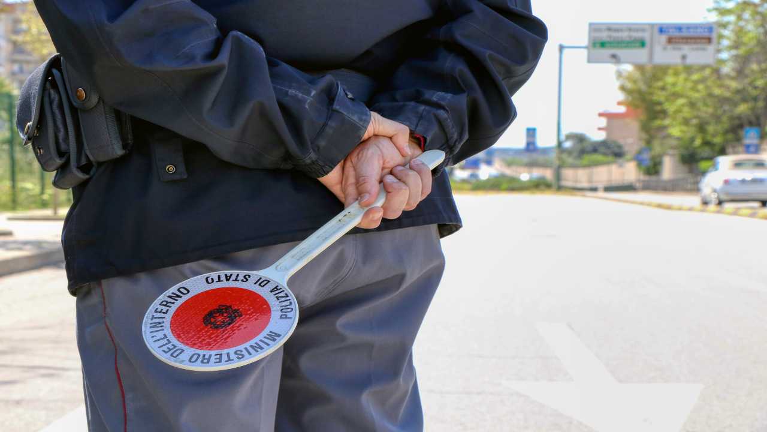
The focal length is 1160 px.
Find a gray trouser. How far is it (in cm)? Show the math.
Location: (292, 379)
Edge pixels: (86, 379), (423, 314)
Apparent size = √((423 - 86)² + (379 - 314)²) = 343 px
Physical size ≈ 37.6 cm
Distance from the camera = focal length × physical size / apparent size = 1160 × 37.6 / 343 = 127.2 cm
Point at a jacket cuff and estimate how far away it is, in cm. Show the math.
Location: (337, 134)
Edge pixels: (311, 176), (356, 101)
Apparent size = √((356 - 311)² + (176 - 101)²) = 87 px
Physical size ≈ 9.4 cm
Distance from the camera = focal length × physical size / apparent size = 1160 × 9.4 / 87 = 125.3 cm
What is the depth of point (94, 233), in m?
1.219
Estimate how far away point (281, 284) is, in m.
1.173
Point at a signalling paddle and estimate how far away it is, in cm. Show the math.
Location: (240, 304)
Edge pixels: (157, 357), (443, 159)
Apparent size = √((443 - 157)² + (357 - 159)²) = 348 px
Physical size ≈ 34.2 cm
Distance from the camera = focal length × physical size / apparent size = 1160 × 34.2 / 348 = 114.0 cm
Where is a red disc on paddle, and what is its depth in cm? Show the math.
Location: (220, 318)
Edge pixels: (170, 327), (270, 309)
Apparent size = √((270 - 170)² + (327 - 309)²) = 102 px
Physical size ≈ 9.9 cm
Distance from the camera = focal length × physical size / apparent size = 1160 × 9.9 / 102 = 112.6 cm
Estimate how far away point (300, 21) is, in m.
1.282
